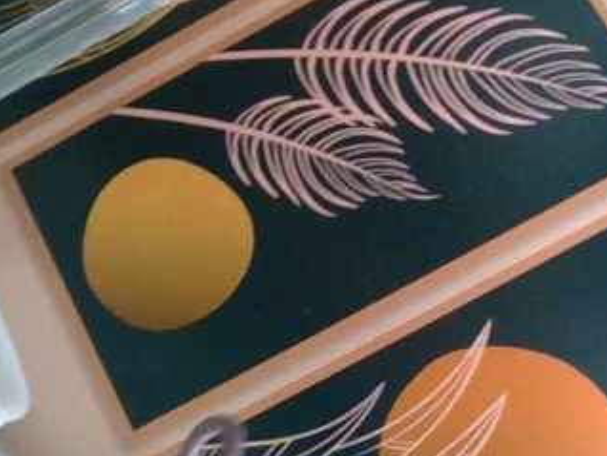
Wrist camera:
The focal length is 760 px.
Input: Is the surface at (499, 239) nearer than 2 metres to the camera or not?
Output: yep
Input: What's the length of the vector from the surface at (499, 239) to the surface at (550, 166), in m? Use a full sentence.
Output: The real-world distance between the surface at (499, 239) and the surface at (550, 166) is approximately 0.087 metres.
Input: Depth estimate for the surface at (598, 392), please. (Unit: m) Use a full sentence.
Output: The scene depth at the surface at (598, 392) is 0.715 metres.
Input: The surface at (172, 374) and the surface at (298, 165): distance, in m? Use a full sentence.
Output: The surface at (172, 374) and the surface at (298, 165) sit about 0.247 metres from each other.
Input: How much distance separates the camera from the surface at (550, 166), in m? Use a full sentence.
Output: Along the camera's viewing axis, the surface at (550, 166) is 0.748 metres out.
Input: Tell me if the surface at (172, 374) is beyond 0.3 metres from the camera.
Output: yep
Input: Estimate depth: the surface at (111, 273). (Unit: m) Use a full sentence.
Output: The camera sees the surface at (111, 273) at a depth of 0.773 metres.
